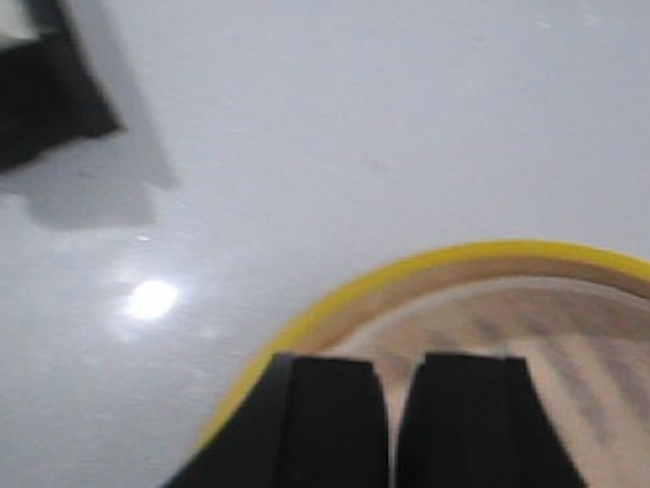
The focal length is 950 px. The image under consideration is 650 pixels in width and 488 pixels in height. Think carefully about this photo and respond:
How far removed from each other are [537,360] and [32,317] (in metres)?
0.230

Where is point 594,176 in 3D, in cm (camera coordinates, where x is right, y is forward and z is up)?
(12.6, 43.8, 3.1)

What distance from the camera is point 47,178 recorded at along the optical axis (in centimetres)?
47.0

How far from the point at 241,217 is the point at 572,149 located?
0.160 m

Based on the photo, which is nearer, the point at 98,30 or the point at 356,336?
the point at 356,336

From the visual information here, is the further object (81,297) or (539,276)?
(81,297)

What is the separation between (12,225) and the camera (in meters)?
0.463

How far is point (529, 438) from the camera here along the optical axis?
99mm

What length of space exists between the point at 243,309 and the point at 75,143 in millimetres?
123

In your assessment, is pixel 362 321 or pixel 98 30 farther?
pixel 98 30

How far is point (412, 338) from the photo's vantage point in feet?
1.195

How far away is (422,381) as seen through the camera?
111mm

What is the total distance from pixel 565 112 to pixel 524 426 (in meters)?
0.374

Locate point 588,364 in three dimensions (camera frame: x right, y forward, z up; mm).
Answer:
(96, 343, -44)

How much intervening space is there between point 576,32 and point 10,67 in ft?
0.899

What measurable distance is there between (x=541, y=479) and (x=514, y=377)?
2.1 centimetres

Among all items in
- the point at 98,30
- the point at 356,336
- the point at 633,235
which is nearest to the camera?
the point at 356,336

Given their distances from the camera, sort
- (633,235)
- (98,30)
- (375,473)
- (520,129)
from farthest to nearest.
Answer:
(98,30), (520,129), (633,235), (375,473)

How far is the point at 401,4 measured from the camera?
488mm

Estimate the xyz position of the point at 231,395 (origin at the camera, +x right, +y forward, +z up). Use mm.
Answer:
(-38, 400, -62)

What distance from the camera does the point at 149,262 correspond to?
1.468 feet

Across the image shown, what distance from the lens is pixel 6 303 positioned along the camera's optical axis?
0.448 meters

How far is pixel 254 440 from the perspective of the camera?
3.75 inches
